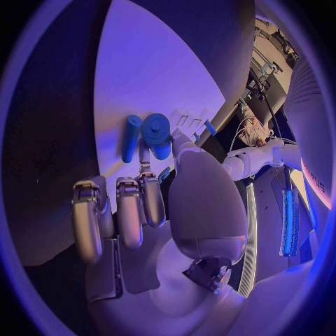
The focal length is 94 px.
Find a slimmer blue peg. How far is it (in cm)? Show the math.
Location: (131, 136)
Endpoints: (126, 163), (135, 115)
Apparent size = √((135 - 126)² + (163 - 115)²) = 49 px
Actual size ≈ 4.9 cm
Depth = focal length · actual size / apparent size = 94 · 4.9 / 49 = 9.4 cm
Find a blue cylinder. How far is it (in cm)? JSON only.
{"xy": [158, 135], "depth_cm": 10.8}
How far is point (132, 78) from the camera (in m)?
0.060
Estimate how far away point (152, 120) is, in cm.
10.7
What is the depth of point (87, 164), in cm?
8.7
